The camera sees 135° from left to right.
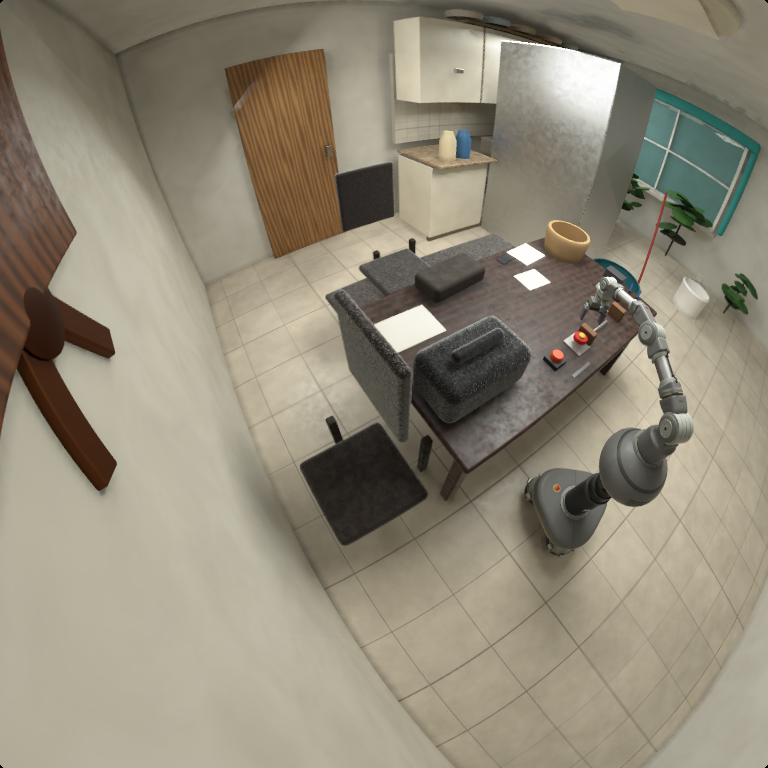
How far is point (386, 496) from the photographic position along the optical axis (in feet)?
4.55

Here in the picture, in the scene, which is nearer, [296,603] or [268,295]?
[296,603]

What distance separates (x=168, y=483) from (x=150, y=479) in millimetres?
85

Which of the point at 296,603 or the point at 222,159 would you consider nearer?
the point at 296,603

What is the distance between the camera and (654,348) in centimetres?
90.2

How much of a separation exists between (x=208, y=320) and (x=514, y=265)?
2456mm

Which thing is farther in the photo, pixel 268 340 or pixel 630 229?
pixel 630 229

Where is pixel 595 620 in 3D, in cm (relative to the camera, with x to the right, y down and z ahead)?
(126.7, 141.7, 129.4)

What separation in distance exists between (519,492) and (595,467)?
2.027 ft

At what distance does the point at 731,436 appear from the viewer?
180.5cm

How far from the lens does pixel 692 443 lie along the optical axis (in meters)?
1.84

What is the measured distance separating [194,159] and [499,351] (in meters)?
3.01

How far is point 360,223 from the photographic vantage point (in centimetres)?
226.4

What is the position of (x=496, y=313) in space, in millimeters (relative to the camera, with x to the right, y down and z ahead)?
(601, -377, 1644)

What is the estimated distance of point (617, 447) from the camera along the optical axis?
1.02m

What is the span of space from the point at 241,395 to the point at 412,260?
1.65 m

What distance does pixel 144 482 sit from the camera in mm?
559

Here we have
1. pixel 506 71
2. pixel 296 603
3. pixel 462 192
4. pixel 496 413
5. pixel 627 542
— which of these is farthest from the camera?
pixel 462 192

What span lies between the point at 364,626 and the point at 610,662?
1559 millimetres

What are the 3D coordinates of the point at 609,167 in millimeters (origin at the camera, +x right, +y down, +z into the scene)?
(1968, -1890, 1915)

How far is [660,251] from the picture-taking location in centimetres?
348.3

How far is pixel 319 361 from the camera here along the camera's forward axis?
2.46 m

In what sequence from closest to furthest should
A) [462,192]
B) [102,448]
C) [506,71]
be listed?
[102,448], [506,71], [462,192]
